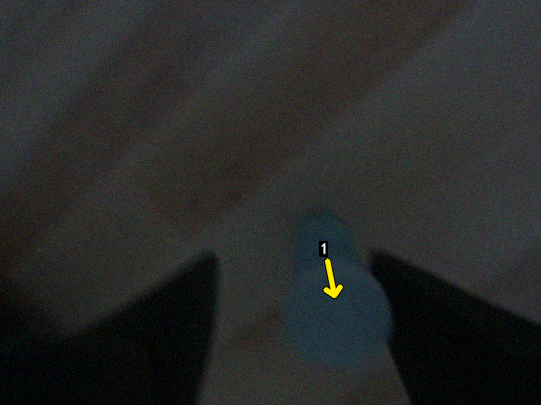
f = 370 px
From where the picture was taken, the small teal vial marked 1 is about 3.5 inches away.
